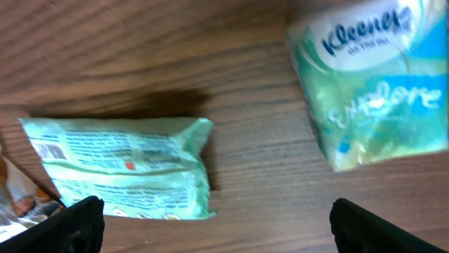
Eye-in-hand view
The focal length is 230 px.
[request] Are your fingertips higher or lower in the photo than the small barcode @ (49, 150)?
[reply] lower
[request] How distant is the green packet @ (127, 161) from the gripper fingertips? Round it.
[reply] 0.07 meters
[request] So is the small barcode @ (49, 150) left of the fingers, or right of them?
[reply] left
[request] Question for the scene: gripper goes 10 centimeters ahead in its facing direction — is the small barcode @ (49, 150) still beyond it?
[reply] no
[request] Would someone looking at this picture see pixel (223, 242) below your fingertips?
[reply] yes
